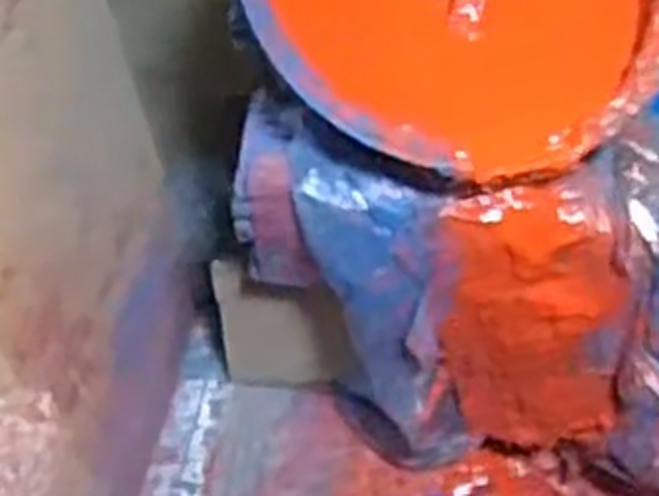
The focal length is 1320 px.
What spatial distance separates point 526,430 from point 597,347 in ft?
0.316

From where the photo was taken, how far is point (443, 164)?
551mm

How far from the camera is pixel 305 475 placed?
32.38 inches

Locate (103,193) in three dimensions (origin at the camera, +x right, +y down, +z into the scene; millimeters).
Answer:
(-114, -27, 681)

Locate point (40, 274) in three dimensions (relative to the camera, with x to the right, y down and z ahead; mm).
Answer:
(-134, 12, 631)

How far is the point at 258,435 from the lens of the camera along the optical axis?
2.751ft

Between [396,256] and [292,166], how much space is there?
0.210 feet

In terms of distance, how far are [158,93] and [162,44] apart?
38 millimetres

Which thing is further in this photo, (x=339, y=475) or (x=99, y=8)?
(x=339, y=475)

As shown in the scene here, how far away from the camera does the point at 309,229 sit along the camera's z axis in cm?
60.7

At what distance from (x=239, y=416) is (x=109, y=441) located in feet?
0.358

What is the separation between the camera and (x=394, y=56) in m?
0.600

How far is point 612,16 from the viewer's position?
61.2 cm

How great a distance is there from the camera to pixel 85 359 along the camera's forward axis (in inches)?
27.63

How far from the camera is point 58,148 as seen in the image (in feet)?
1.996

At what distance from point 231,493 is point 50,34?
0.350 meters

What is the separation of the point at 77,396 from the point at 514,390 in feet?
0.747

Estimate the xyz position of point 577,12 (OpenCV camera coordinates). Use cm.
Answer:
(11.7, -11.1, 61.1)

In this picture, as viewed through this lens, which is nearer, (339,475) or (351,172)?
(351,172)

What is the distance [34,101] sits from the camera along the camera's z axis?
22.53 inches

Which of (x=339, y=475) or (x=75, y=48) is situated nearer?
(x=75, y=48)
